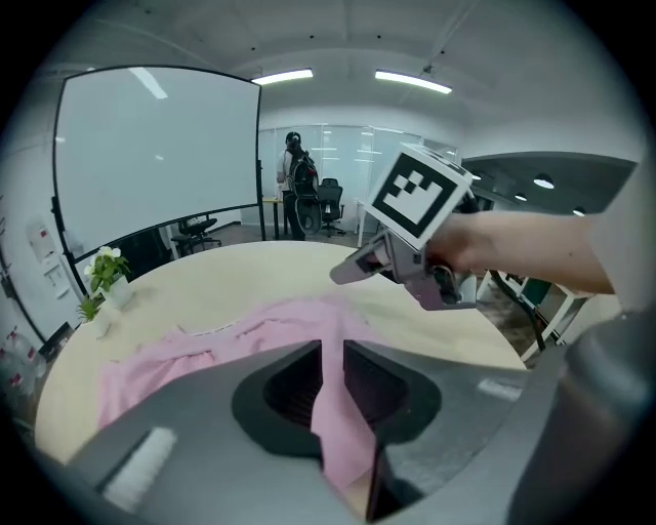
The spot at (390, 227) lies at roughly 4.9 inches from the camera.
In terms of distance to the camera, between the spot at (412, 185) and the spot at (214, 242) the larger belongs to the spot at (214, 242).
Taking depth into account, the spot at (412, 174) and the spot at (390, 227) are 1.8 inches apart.
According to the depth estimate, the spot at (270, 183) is 128.5 inches from the camera.
